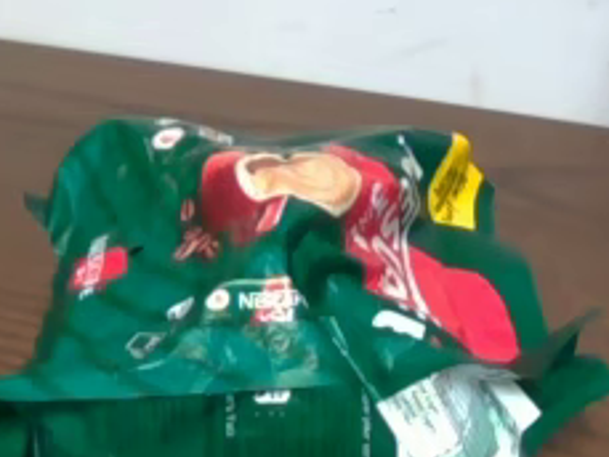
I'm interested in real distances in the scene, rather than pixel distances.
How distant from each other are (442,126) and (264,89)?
13.5 centimetres

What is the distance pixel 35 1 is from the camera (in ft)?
2.270

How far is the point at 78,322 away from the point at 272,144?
11.4cm

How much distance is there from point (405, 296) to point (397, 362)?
0.057 m

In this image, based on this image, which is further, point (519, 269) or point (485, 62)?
point (485, 62)

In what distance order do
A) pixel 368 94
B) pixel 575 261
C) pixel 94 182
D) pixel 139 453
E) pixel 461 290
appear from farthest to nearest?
1. pixel 368 94
2. pixel 575 261
3. pixel 94 182
4. pixel 461 290
5. pixel 139 453

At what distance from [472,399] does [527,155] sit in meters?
0.305

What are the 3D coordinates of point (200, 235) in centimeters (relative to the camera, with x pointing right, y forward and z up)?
(-3.9, 33.3, -0.3)

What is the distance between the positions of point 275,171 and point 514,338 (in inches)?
4.67

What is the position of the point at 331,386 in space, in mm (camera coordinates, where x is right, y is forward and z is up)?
(9, 274, -51)

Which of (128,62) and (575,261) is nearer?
(575,261)

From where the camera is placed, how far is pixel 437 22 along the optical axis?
0.608 metres

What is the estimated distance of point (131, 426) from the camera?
27.2 cm

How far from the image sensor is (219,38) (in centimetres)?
66.1

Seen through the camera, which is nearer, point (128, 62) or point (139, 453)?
point (139, 453)

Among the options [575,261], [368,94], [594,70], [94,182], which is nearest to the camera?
[94,182]

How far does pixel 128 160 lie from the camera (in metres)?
0.391

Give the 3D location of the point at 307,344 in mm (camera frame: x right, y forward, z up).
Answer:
(1, 276, -37)

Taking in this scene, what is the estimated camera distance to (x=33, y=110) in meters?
0.602

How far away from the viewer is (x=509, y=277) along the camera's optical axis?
1.253ft

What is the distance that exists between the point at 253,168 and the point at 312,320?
0.082m

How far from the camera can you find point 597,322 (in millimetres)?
415

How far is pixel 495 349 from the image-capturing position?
0.340 metres
